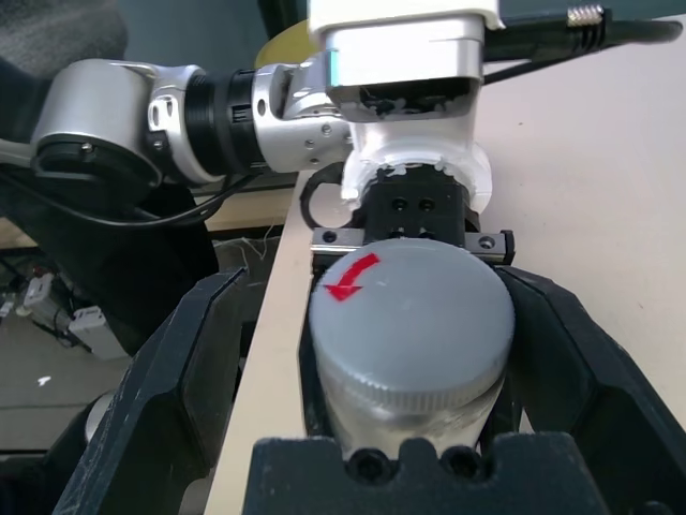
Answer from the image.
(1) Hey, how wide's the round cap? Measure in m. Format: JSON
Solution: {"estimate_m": 0.047}
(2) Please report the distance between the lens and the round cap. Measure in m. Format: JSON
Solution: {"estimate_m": 0.099}
